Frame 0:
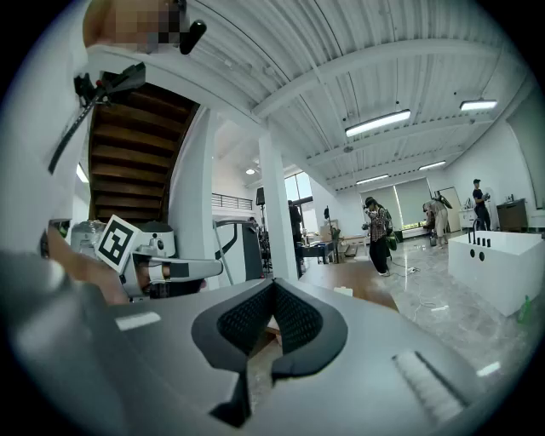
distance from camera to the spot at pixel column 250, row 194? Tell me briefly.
Approximately 28.1 ft.
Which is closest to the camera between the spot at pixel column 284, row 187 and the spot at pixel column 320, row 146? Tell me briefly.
The spot at pixel column 284, row 187 is in front.
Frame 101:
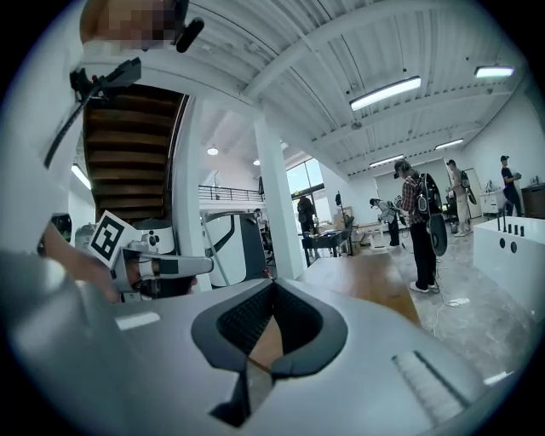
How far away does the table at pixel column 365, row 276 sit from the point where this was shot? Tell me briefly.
It's 1.8 ft away.
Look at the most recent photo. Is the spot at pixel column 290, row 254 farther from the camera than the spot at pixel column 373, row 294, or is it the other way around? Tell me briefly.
I think the spot at pixel column 290, row 254.
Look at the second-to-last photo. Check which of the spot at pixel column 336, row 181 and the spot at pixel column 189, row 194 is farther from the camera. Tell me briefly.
The spot at pixel column 336, row 181 is the more distant one.
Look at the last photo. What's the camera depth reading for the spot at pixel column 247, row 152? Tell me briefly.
Around 20.5 ft.
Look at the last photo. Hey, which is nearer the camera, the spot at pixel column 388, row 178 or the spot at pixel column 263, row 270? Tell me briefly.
I'd say the spot at pixel column 263, row 270.
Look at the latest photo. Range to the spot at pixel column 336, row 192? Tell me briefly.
Roughly 18.7 ft.
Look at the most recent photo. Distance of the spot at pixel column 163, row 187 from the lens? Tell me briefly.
Somewhere near 5.5 ft.
